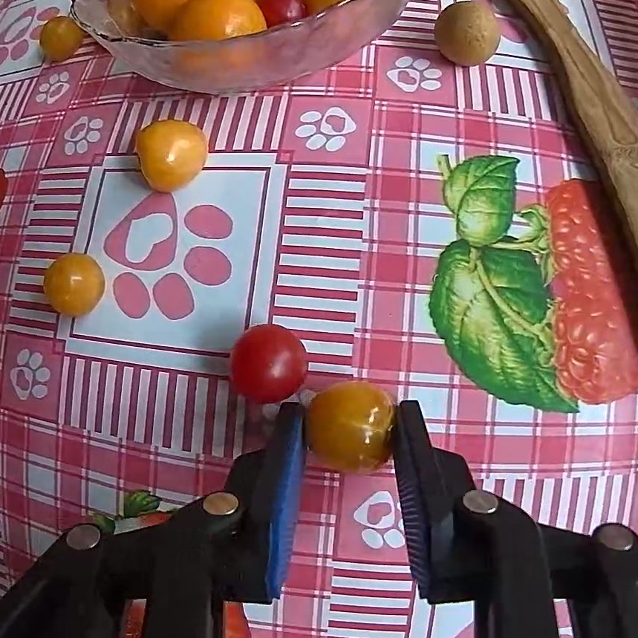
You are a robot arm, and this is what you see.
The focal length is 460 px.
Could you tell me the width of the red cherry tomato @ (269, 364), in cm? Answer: 2.1 centimetres
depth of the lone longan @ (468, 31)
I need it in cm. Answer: 13.4 centimetres
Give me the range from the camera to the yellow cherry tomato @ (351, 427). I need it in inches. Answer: 4.3 inches
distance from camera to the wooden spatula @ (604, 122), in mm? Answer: 138 millimetres
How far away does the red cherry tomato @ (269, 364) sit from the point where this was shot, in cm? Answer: 11.9 centimetres
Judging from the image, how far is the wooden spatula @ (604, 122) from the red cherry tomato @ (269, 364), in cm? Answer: 14.1 centimetres
